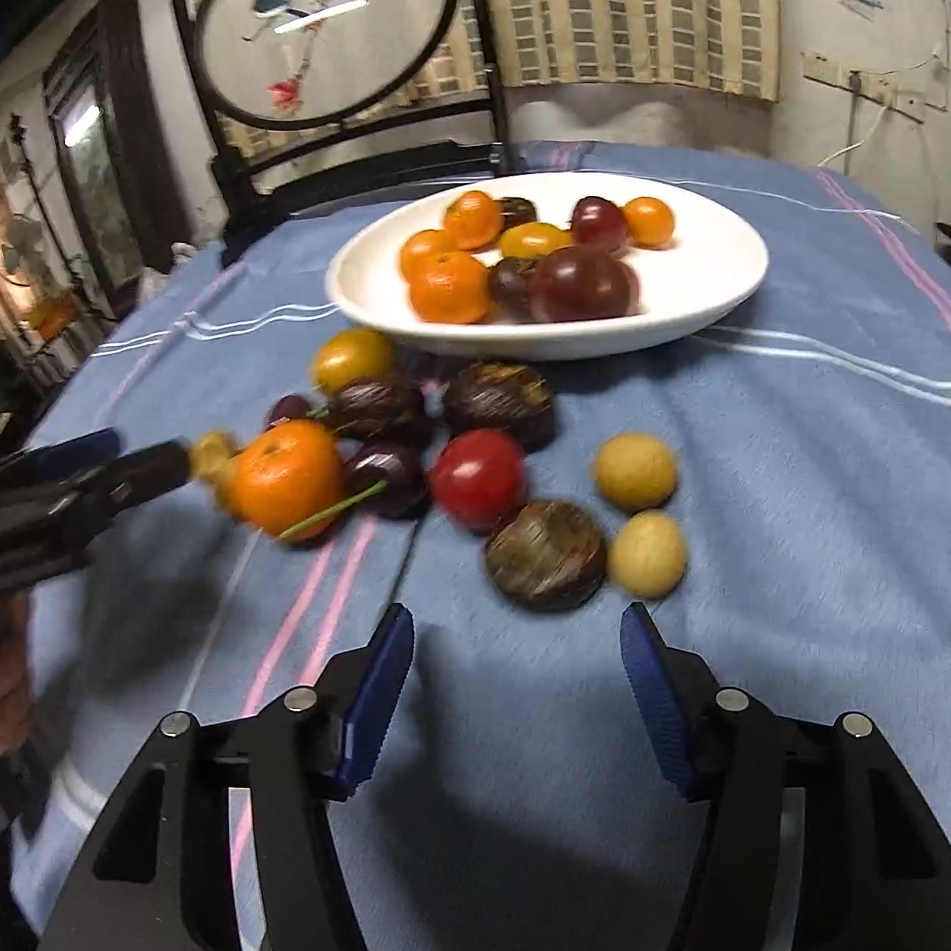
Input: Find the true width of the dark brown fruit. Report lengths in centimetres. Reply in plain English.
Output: A grasp on the dark brown fruit requires a jaw opening of about 3.4 centimetres.
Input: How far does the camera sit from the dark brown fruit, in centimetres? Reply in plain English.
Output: Seen from the camera, the dark brown fruit lies at a depth of 12.4 centimetres.
